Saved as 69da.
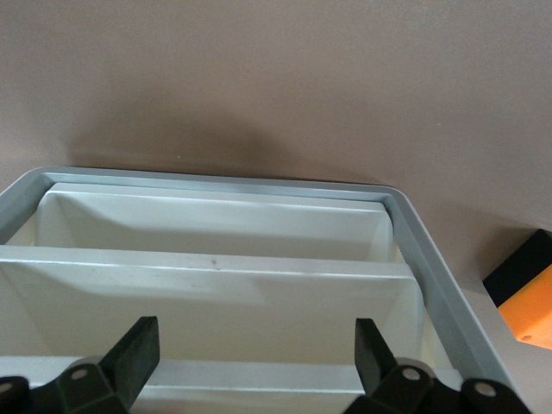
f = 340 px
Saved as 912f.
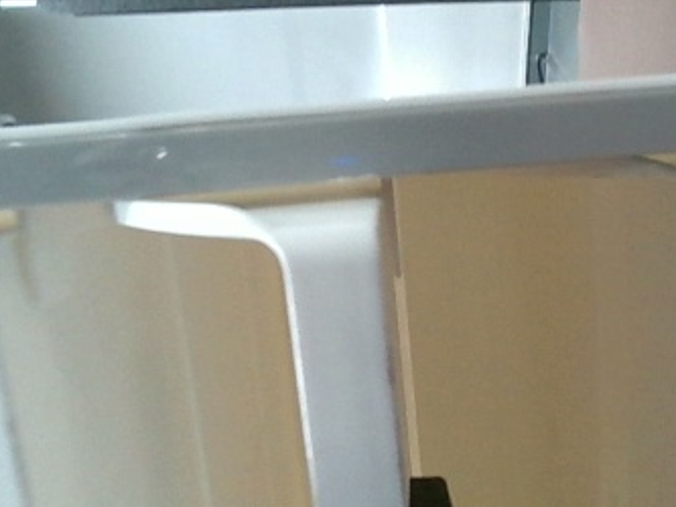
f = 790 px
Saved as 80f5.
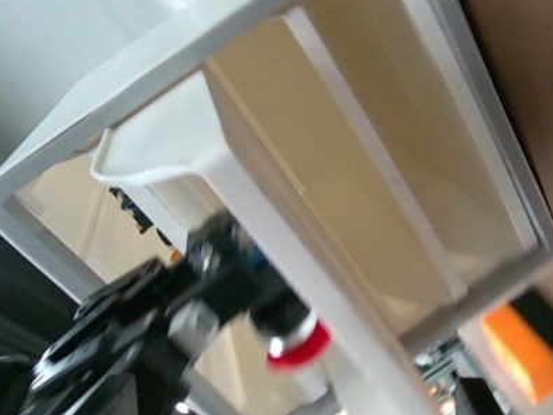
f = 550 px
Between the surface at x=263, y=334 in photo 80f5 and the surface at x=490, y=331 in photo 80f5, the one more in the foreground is the surface at x=263, y=334 in photo 80f5.
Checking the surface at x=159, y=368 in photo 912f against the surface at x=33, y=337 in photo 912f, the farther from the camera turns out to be the surface at x=159, y=368 in photo 912f.
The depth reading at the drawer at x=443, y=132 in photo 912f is 12.4 cm.
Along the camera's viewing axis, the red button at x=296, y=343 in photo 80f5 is 27.9 cm out.
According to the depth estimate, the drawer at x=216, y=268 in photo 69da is 19.3 cm from the camera.
